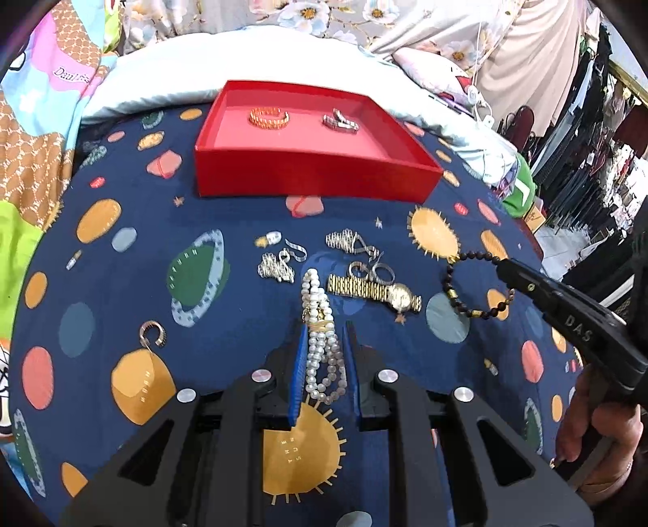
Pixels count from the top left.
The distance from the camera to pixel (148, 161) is 21cm.
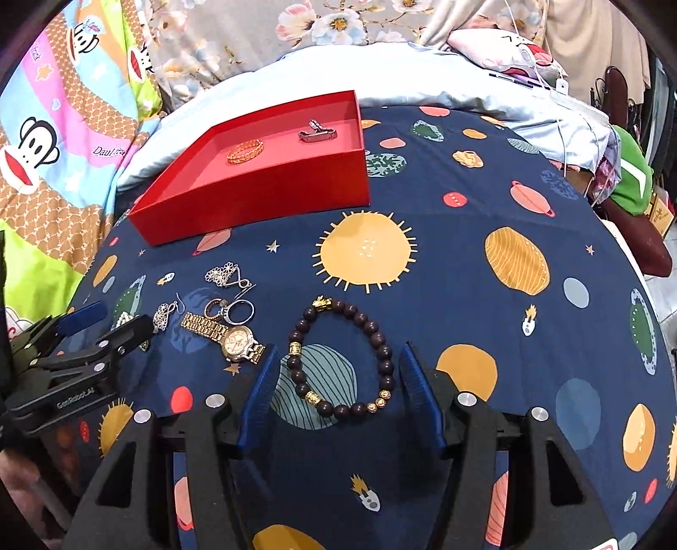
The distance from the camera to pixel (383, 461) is 10cm.
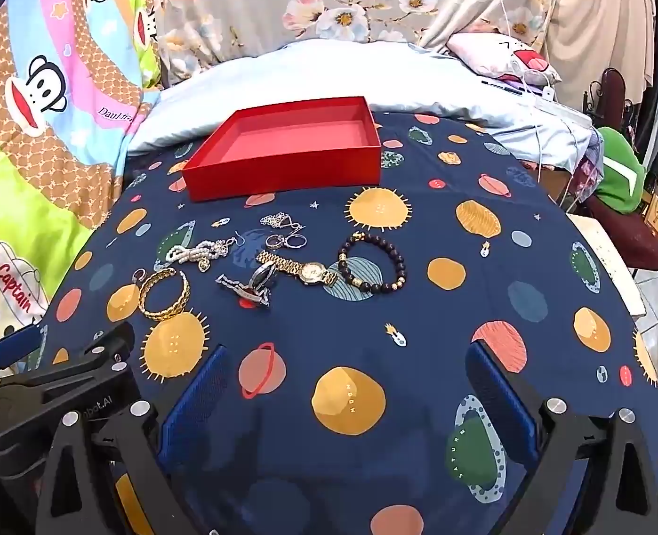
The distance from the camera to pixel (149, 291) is 25cm.
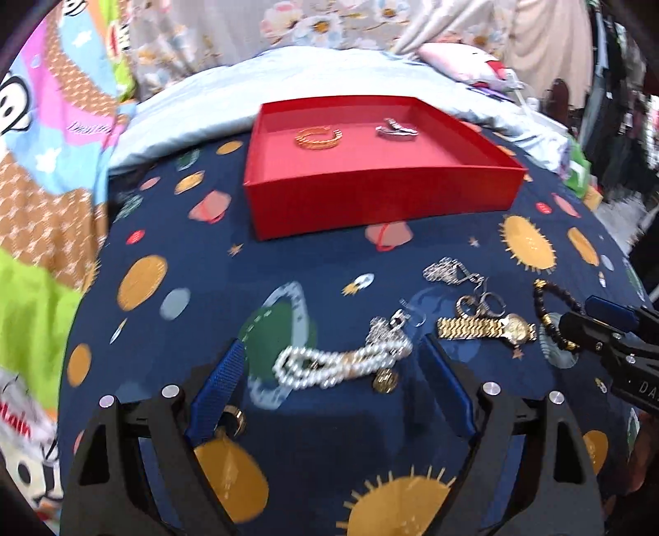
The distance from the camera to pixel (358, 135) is 31cm.
